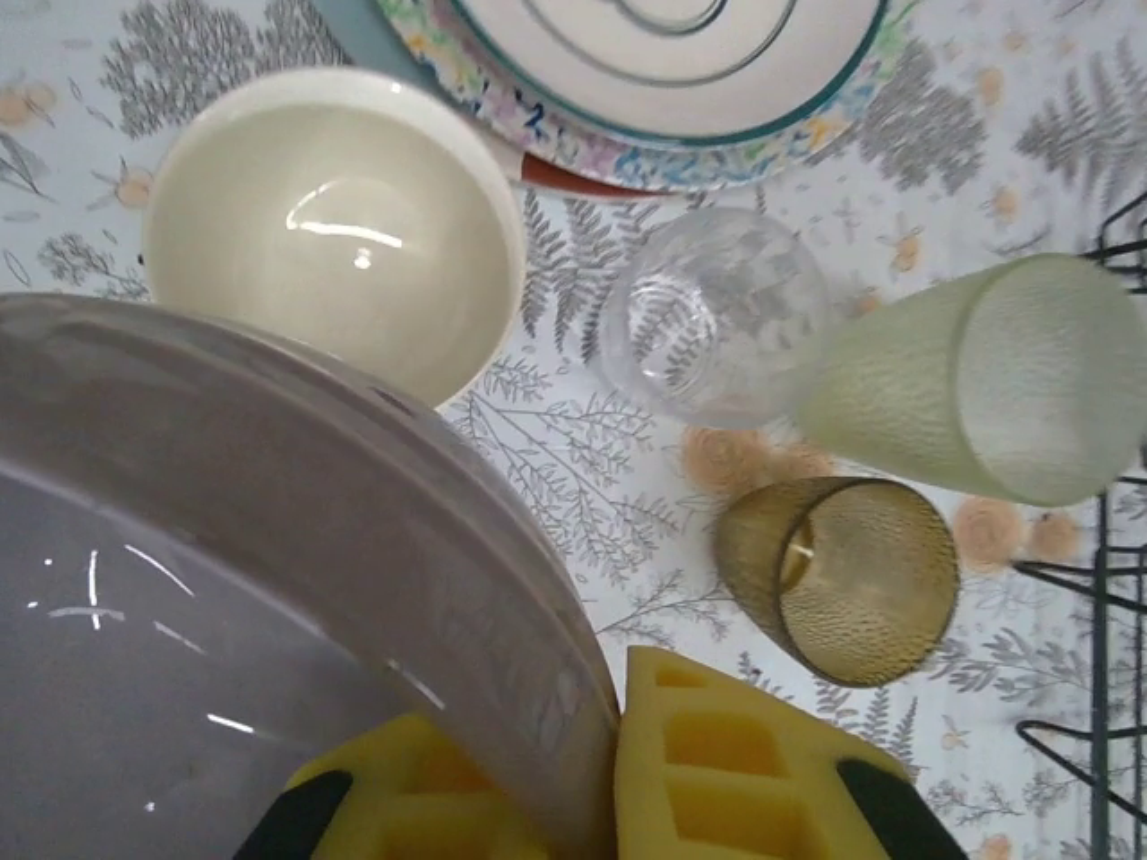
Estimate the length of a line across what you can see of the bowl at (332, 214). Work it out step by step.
Actual size ~ 10.6 cm
Edge pixels: (171, 152), (522, 284)
Size in pixels = sqrt((522 - 171)**2 + (284 - 152)**2) = 375 px
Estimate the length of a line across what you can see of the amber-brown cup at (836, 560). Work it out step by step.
Actual size ~ 7.1 cm
Edge pixels: (836, 477), (836, 683)
Size in pixels = 683 - 477 = 206 px
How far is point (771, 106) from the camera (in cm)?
27.9
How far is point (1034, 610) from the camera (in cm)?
35.3
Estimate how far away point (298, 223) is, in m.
0.250
